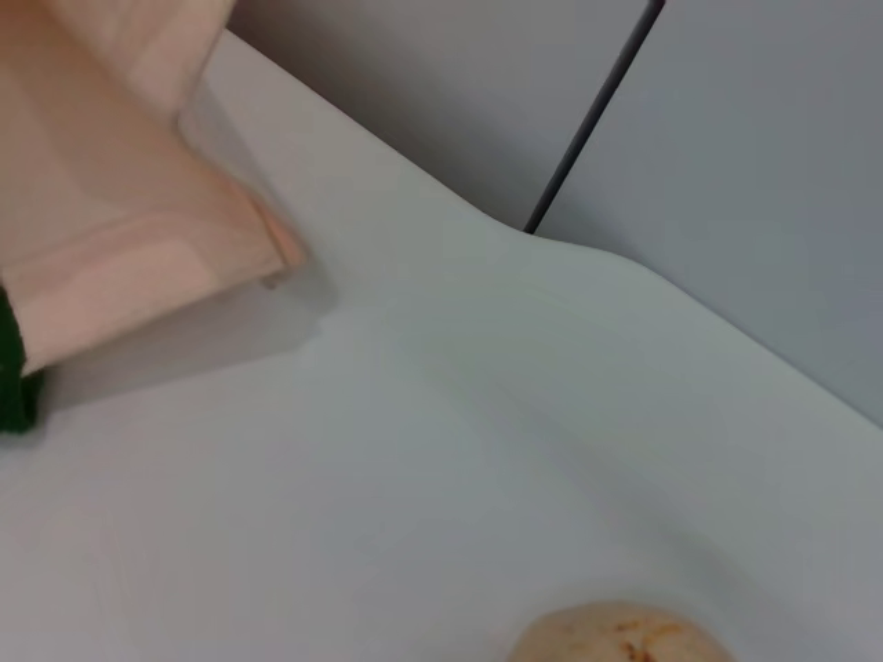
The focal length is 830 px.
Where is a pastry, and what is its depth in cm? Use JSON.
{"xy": [620, 636], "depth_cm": 20.5}
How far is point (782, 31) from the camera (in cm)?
22.1
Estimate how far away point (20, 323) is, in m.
0.21
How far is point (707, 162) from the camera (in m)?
0.26
